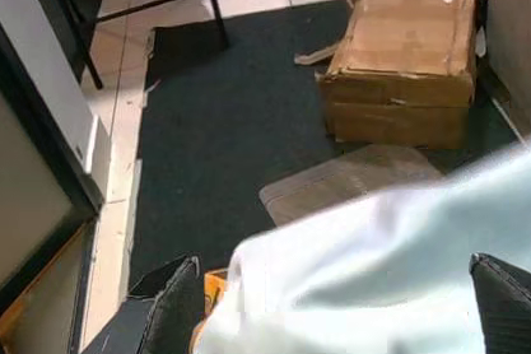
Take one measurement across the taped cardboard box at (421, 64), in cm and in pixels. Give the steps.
Real size ≈ 27.4 cm
Opposite edges: (329, 63), (475, 66)
Size in the image = √((475 - 329)² + (66 - 63)²) = 146 px
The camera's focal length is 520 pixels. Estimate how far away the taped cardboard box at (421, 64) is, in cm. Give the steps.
Depth = focal length · real size / size in the image = 520 · 27.4 / 146 = 97.6 cm
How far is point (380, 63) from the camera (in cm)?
98.5
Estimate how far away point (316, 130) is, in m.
1.14
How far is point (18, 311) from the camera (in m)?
0.95
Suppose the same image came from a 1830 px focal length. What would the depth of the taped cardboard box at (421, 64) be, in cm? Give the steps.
Depth = focal length · real size / size in the image = 1830 · 27.4 / 146 = 343.4 cm
